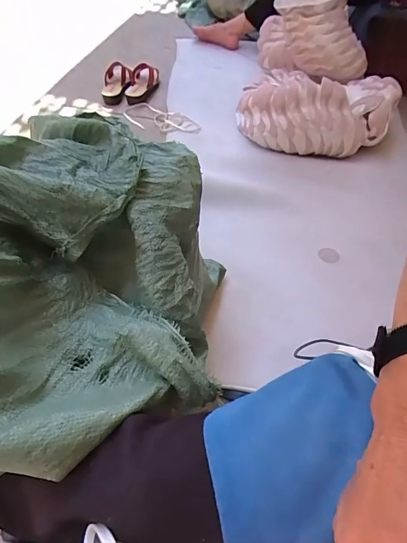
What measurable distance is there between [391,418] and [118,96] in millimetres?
1373

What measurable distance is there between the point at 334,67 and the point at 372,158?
33.1 centimetres

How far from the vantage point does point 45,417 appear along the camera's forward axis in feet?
1.047

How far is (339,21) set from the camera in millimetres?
1174

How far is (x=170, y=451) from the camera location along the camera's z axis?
32.9cm

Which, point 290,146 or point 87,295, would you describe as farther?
point 290,146

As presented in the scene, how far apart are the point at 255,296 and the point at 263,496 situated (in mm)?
631

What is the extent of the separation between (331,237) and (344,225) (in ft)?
0.180

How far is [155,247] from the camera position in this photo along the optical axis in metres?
0.472

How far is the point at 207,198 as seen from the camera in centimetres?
98.8

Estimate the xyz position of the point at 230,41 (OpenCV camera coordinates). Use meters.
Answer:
(0.124, -1.067, 1.707)

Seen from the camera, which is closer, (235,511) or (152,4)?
(235,511)

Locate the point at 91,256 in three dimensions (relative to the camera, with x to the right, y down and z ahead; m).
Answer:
(-0.161, -0.022, 0.528)

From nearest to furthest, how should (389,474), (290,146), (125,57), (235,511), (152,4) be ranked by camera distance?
(389,474), (235,511), (290,146), (125,57), (152,4)

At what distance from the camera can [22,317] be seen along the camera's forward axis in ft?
1.290

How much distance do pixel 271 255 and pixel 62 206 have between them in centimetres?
56.7

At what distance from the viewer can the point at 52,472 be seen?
0.320 meters

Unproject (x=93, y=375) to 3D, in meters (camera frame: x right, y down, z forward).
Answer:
(-0.122, 0.115, 0.407)

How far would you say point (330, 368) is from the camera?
0.324 metres

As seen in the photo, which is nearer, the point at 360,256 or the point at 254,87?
the point at 360,256

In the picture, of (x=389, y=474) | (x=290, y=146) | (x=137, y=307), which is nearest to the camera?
(x=389, y=474)

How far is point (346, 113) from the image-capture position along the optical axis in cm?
105.2

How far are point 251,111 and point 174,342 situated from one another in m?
0.939
